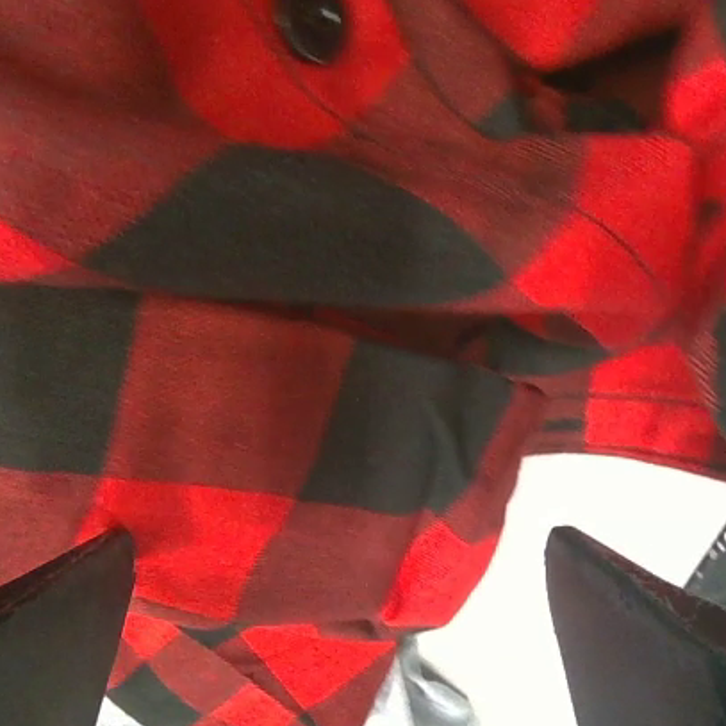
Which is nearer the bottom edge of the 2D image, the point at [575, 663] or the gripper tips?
The point at [575, 663]

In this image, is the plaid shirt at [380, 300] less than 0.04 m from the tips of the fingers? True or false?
False

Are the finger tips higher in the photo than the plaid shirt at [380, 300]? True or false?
False

